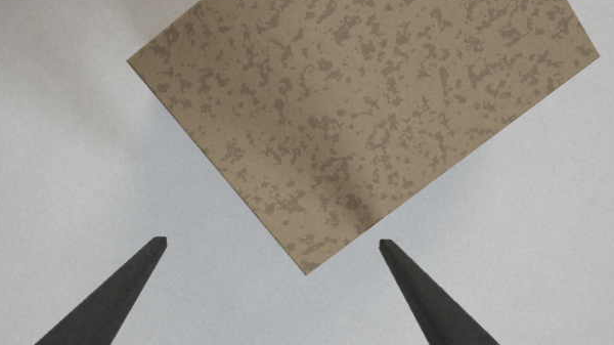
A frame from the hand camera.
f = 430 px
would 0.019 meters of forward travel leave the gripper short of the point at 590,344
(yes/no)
Yes

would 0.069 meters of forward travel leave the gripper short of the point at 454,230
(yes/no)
No

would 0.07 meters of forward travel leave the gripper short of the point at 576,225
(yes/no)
No

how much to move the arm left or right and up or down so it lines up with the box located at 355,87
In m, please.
Roughly 0.024 meters to the right and 0.047 meters up.

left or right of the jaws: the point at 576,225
Right, no doubt.

